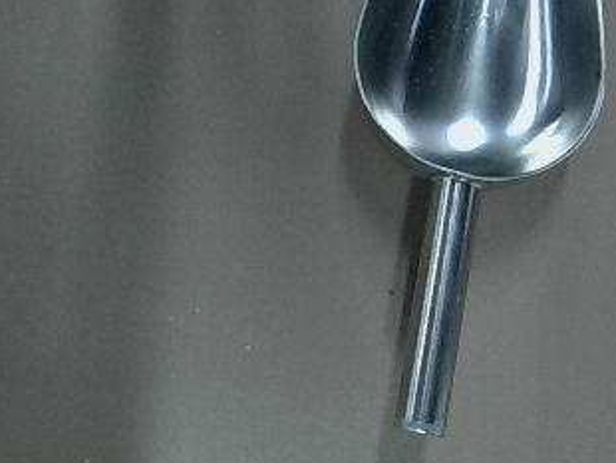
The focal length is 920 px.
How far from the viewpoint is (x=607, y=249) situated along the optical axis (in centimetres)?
38.8

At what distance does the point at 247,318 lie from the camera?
14.87 inches

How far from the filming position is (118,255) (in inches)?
14.79

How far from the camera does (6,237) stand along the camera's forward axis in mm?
373

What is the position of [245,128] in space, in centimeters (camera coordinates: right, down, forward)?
(-2.6, -4.3, 38.1)

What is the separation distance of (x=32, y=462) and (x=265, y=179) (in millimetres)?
148

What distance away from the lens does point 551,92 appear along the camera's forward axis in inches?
13.95

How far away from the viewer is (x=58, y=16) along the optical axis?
14.91 inches

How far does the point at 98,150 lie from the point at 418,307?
0.147 metres

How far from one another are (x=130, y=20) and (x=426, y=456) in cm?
21.8

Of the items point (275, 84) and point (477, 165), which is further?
point (275, 84)

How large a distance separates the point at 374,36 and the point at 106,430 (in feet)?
0.622

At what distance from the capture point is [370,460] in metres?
0.378

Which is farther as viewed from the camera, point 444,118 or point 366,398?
point 366,398

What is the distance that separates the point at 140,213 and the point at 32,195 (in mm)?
45

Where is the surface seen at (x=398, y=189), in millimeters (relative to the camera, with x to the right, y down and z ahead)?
(38, -17, 384)

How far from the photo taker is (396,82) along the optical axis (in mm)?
349

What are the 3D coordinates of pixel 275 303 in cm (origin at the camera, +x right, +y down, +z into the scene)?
(-1.4, 2.9, 37.9)

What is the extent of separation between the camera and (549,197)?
1.271 ft

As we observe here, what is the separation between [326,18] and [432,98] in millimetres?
64
